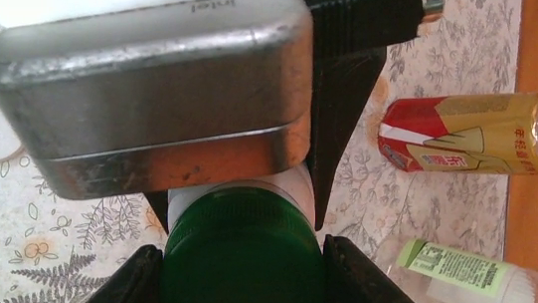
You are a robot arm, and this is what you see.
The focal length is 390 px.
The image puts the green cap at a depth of 8.4 cm.
